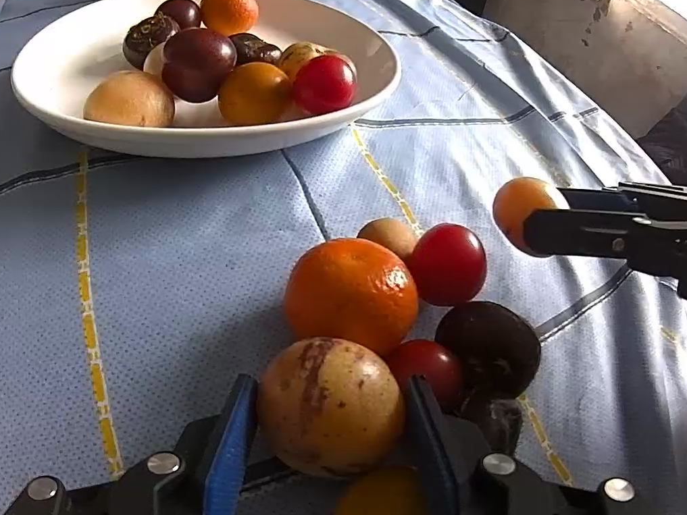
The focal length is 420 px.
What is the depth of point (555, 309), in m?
0.196
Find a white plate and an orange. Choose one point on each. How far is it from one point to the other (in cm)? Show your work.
White plate: pixel (63, 62), depth ≈ 21.1 cm
Orange: pixel (348, 287), depth ≈ 12.8 cm
Offset in the image plane ≈ 24.1 cm
Depth offset = 21.1 - 12.8 = 8.3 cm
Distance = sqrt(offset in the image plane^2 + depth offset^2) = sqrt(24.1^2 + 8.3^2) = 25.5 cm
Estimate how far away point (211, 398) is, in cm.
13.5
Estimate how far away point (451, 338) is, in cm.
14.0
